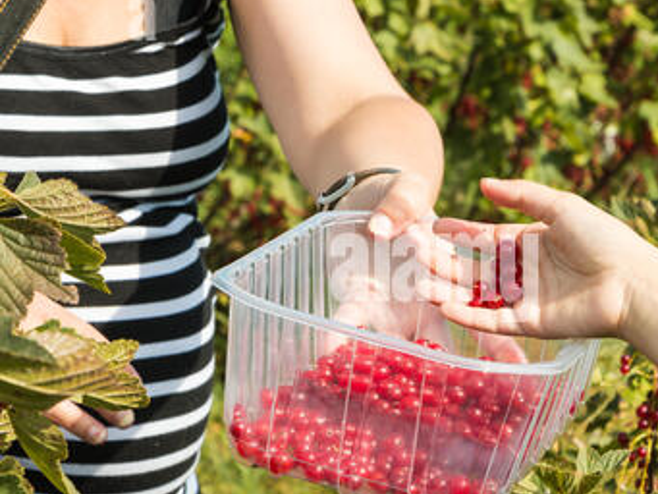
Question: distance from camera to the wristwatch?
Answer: It's roughly 82.6 centimetres from the lens.

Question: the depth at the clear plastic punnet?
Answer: Maybe 71.8 centimetres.

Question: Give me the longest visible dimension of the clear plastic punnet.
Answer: Maybe 17.5 centimetres.

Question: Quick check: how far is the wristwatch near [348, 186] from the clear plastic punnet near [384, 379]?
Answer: About 14.7 centimetres, straight-line.

